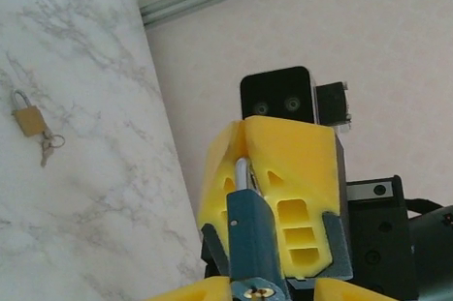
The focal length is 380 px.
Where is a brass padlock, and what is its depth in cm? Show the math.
Location: (29, 117)
Edge pixels: (14, 91), (38, 133)
Span in pixels = √((38 - 14)² + (133 - 91)²) = 48 px
Physical span ≈ 4.5 cm
Depth = focal length × physical span / span in pixels = 380 × 4.5 / 48 = 35.6 cm
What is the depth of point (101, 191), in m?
0.44
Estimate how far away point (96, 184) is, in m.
0.43
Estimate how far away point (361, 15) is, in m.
0.80
